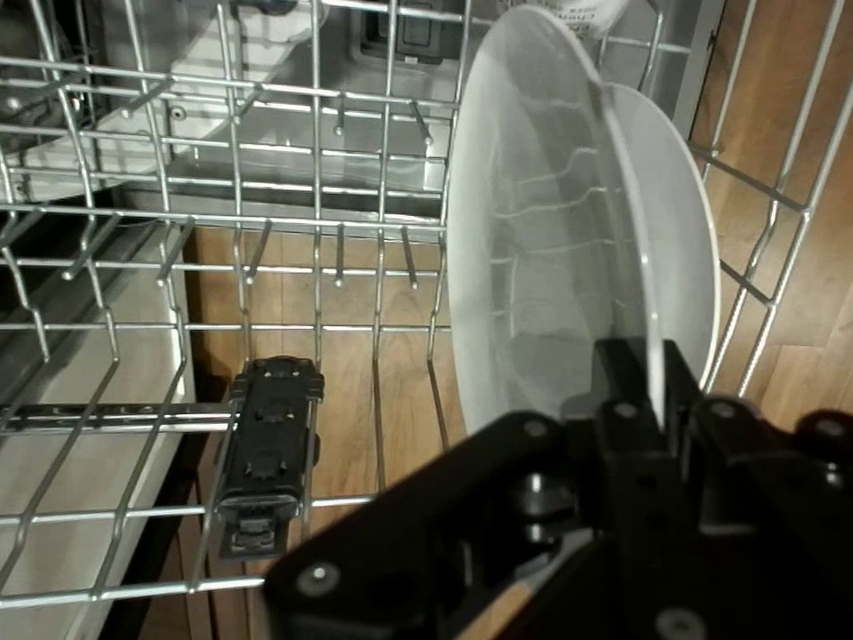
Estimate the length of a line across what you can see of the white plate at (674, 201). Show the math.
Real span ≈ 13.0 cm
Edge pixels: (648, 98), (708, 372)
Span in the image = √((708 - 648)² + (372 - 98)²) = 280 px
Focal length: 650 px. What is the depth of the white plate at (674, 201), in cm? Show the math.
Depth = focal length × real span / span in the image = 650 × 13.0 / 280 = 30.2 cm
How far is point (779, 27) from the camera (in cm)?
108.6
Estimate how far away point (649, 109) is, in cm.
30.5
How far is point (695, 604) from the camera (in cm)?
7.1
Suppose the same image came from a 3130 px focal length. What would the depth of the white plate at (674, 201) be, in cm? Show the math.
Depth = focal length × real span / span in the image = 3130 × 13.0 / 280 = 145.3 cm
